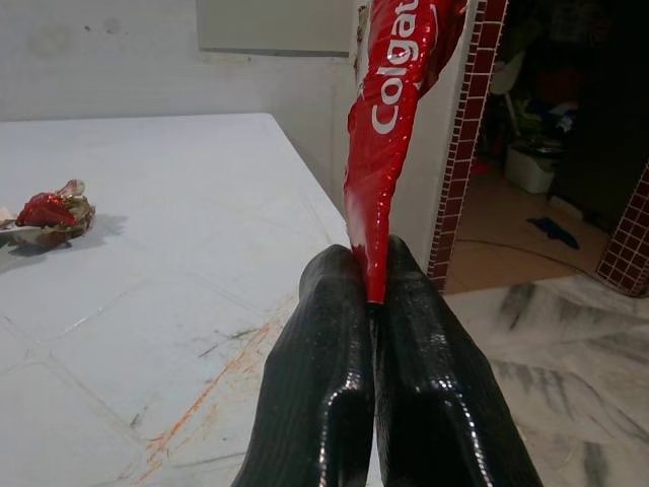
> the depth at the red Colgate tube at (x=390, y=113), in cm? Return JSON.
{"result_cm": 8.9}
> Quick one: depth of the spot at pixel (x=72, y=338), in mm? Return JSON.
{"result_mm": 252}
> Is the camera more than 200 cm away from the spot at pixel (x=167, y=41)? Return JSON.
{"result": false}
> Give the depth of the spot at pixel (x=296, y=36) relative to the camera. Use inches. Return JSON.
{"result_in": 32.1}
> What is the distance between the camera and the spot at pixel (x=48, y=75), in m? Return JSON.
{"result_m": 0.797}
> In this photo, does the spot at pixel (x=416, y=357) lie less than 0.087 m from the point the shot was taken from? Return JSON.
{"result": true}
